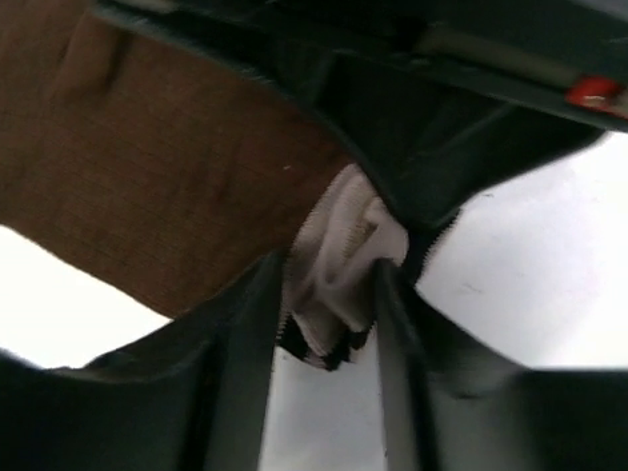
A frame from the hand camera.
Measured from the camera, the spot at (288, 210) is 16.8 centimetres away.
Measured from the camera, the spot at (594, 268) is 18.1 centimetres away.
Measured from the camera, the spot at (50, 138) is 17.4 centimetres away.
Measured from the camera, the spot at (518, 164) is 12.5 centimetres away.
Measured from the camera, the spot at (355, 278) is 15.7 centimetres away.
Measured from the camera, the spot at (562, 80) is 8.2 centimetres away.
